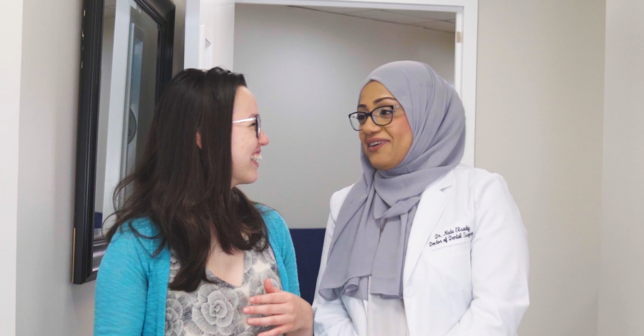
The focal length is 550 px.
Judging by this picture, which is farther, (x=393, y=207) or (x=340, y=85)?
(x=340, y=85)

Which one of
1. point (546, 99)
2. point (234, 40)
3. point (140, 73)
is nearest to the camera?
point (140, 73)

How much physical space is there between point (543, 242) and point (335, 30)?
3029mm

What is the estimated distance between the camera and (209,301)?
1.20 m

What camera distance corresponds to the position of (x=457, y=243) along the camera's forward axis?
138 cm

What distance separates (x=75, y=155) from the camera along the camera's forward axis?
1436mm

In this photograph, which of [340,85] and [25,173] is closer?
[25,173]

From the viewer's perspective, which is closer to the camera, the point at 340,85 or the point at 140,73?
the point at 140,73

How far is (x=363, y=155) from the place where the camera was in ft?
5.32

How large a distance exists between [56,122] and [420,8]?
85.2 inches

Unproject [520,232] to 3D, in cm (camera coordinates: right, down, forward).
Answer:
(49, 16, 135)

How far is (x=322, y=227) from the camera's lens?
5055 millimetres

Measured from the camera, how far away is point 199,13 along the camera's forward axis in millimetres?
1900

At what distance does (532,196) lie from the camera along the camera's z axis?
9.46 feet

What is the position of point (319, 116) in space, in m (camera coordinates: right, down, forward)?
(-0.02, -0.48, 5.07)

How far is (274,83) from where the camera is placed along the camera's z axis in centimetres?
491

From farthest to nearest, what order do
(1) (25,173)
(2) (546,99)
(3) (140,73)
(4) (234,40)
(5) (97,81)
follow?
(4) (234,40) → (2) (546,99) → (3) (140,73) → (5) (97,81) → (1) (25,173)

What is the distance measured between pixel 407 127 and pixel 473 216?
0.94ft

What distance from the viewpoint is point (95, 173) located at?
1469 millimetres

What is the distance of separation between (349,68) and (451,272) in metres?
4.07

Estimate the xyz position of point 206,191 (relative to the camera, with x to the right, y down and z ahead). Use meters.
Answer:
(-0.26, 0.05, 1.25)

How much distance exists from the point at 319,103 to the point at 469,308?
3853mm

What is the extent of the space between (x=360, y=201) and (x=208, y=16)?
3.19ft
